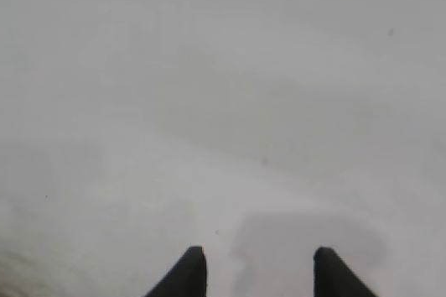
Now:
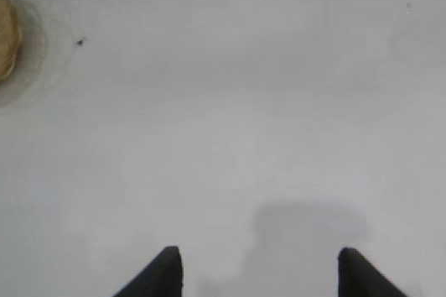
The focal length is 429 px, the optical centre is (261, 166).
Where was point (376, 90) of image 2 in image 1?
out of view
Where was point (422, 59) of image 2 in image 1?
out of view
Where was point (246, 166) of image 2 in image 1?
out of view
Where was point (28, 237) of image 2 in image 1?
out of view
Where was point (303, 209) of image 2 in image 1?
out of view
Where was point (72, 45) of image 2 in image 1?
out of view
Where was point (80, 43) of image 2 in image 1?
out of view
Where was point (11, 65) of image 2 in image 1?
out of view
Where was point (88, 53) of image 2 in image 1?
out of view
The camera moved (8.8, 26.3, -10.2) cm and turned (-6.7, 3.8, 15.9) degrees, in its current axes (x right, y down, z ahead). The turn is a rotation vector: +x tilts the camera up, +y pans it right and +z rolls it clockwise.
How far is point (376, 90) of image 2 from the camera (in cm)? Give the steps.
Match in image 1: out of view, so can't triangulate
Estimated depth ≈ 34.2 cm
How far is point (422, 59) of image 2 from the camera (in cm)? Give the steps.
Match in image 1: out of view, so can't triangulate
Estimated depth ≈ 34.2 cm
